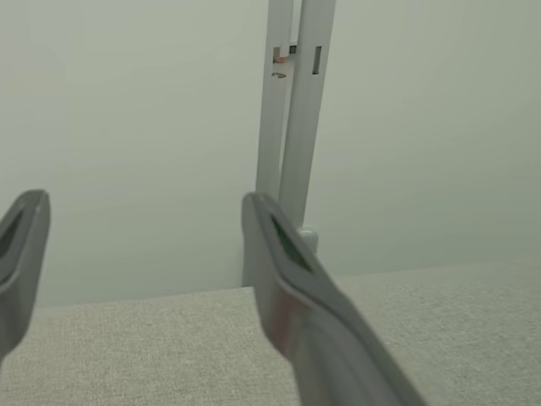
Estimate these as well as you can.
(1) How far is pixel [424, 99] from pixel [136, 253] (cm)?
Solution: Estimated: 42.6 cm.
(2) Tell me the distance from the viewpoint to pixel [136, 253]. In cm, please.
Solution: Looks like 65.6 cm.
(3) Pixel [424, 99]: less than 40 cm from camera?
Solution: No
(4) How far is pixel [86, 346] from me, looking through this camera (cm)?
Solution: Roughly 32.5 cm from the viewpoint.
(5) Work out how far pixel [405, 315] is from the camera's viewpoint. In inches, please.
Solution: 15.7 in from the camera.
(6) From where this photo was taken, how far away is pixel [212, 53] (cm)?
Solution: Approximately 56.5 cm.
